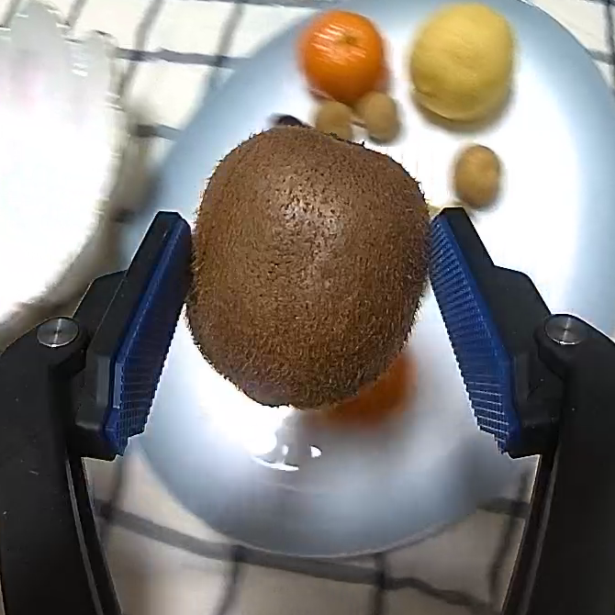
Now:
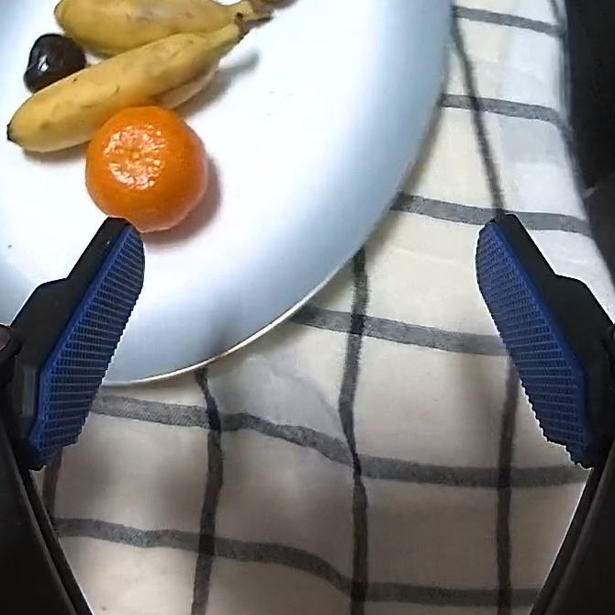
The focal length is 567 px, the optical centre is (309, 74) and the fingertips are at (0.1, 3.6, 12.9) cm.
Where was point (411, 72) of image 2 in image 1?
[603, 292]
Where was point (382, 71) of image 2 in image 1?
[577, 289]
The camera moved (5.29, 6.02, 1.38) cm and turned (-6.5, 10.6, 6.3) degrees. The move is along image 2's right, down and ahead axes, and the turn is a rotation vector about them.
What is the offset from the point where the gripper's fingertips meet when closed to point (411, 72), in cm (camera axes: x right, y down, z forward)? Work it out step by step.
In image 1: (603, 292)
Lens distortion: too large to triangulate
Depth ~ 23.1 cm
Right of the camera = (x - centre x) * depth / focal length = (411 - 309) * 23.1 / 567 = 4.2 cm
Down from the camera = (y - centre y) * depth / focal length = (72 - 74) * 23.1 / 567 = -0.1 cm
From the fingertips = (right, down, depth) - fingertips = (4.2, -0.1, 23.1) - (0.1, 3.6, 12.9) = (4.1, -3.7, 10.2) cm
If I closed now, would that point be between the fingertips? no
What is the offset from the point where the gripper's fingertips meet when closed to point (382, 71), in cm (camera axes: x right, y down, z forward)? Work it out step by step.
In image 1: (577, 289)
Lens distortion: too large to triangulate
Depth ~ 24.0 cm
Right of the camera = (x - centre x) * depth / focal length = (382 - 309) * 24.0 / 567 = 3.1 cm
Down from the camera = (y - centre y) * depth / focal length = (71 - 74) * 24.0 / 567 = -0.1 cm
From the fingertips = (right, down, depth) - fingertips = (3.1, -0.1, 24.0) - (0.1, 3.6, 12.9) = (3.0, -3.7, 11.1) cm
If I closed now, would that point be between the fingertips? no
